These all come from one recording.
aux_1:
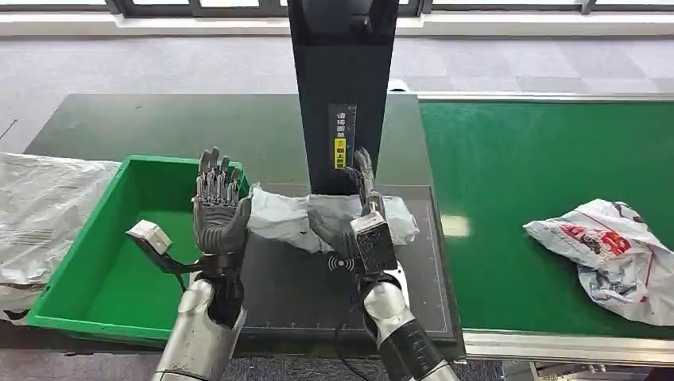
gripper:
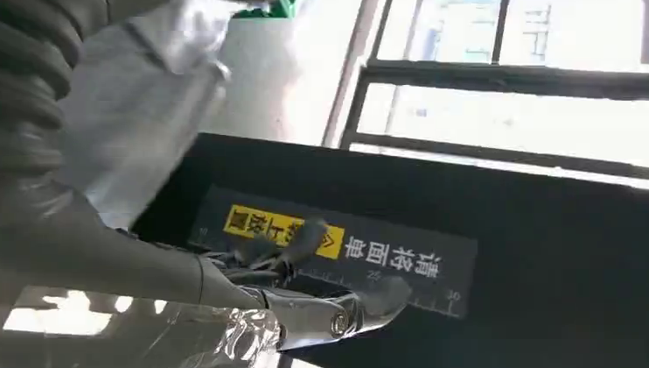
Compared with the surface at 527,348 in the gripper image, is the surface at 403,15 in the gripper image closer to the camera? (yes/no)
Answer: no
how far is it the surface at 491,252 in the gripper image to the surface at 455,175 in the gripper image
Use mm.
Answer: approx. 54 millimeters
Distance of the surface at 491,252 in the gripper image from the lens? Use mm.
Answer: approx. 226 millimeters
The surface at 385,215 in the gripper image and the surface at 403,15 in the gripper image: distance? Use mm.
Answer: approx. 2379 millimeters
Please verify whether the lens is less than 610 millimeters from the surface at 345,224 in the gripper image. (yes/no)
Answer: yes
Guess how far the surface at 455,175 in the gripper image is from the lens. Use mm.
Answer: approx. 250 millimeters
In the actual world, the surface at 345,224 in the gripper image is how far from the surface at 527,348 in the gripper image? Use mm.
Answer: approx. 127 millimeters
